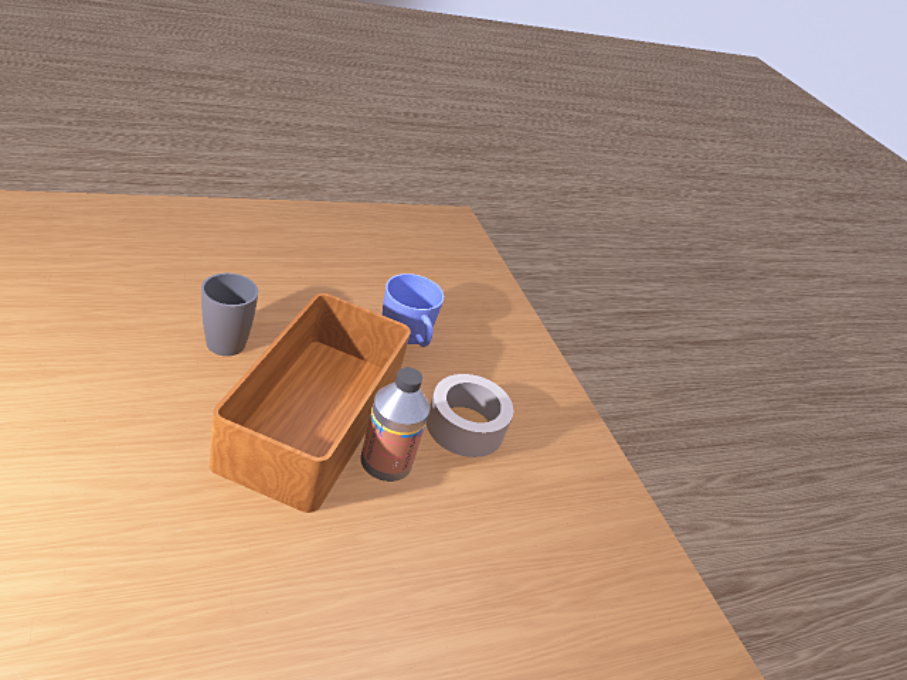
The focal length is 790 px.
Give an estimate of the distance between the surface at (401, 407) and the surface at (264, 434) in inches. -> 7.6
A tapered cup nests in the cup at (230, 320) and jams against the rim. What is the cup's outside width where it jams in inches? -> 2.6
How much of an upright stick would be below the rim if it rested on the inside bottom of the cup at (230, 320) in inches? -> 3.6
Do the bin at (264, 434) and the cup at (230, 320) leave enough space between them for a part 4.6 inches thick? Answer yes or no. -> No
